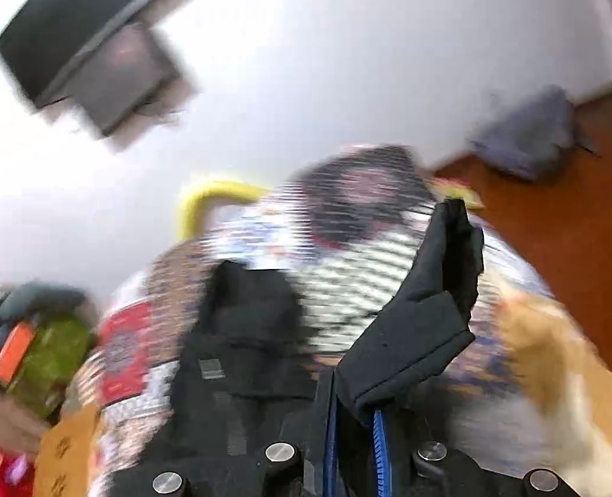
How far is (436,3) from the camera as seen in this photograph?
1080 mm

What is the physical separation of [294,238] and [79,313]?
5.319 feet

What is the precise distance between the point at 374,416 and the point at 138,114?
4.694ft

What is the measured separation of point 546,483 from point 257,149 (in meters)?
1.41

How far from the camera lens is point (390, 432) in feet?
0.26

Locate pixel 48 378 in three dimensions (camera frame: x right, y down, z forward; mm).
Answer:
(-1210, 535, 1266)

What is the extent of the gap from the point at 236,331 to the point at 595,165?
143.2cm

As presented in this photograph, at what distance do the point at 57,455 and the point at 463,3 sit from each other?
6.771ft

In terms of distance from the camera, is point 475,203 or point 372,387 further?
point 475,203

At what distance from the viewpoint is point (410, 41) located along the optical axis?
1173 mm

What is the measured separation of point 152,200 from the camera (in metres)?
1.42

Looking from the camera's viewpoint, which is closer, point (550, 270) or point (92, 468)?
point (92, 468)

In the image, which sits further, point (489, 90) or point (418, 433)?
point (489, 90)

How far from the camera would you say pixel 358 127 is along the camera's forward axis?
1.36 metres

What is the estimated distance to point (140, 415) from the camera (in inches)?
21.41

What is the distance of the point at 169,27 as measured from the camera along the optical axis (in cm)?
105.3

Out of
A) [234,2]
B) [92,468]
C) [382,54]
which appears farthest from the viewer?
[382,54]

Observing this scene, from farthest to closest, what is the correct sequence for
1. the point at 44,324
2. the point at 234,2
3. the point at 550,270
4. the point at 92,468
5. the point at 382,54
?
the point at 44,324 > the point at 382,54 > the point at 234,2 > the point at 550,270 > the point at 92,468

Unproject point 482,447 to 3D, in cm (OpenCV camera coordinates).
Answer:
(13.6, 15.3, 22.5)

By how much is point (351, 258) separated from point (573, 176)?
1.11m

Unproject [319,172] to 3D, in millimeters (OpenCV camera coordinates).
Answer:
(25, -154, 722)

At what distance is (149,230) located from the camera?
58.75 inches

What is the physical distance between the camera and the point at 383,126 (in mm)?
1372
